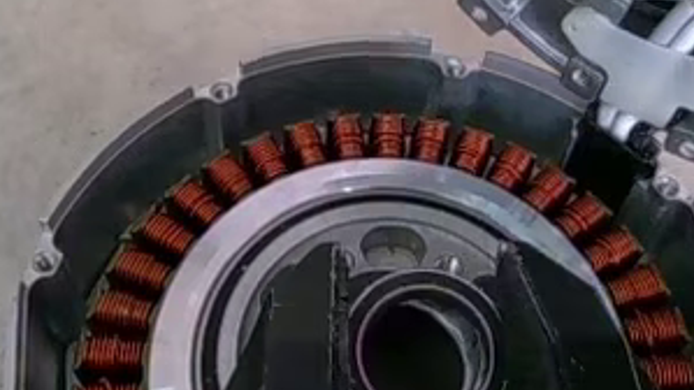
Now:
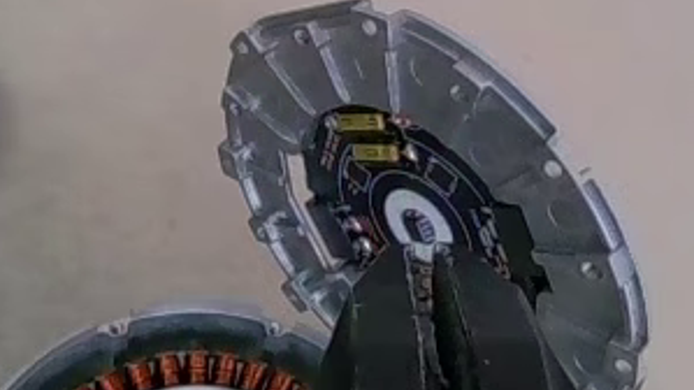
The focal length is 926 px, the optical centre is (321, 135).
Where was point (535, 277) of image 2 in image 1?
on the gripper
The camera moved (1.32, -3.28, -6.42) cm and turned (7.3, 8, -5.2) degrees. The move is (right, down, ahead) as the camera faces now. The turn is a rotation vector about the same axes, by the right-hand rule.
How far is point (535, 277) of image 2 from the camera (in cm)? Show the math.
In image 1: it moves with the camera, so can't triangulate
Depth by eye ≈ 11.5 cm
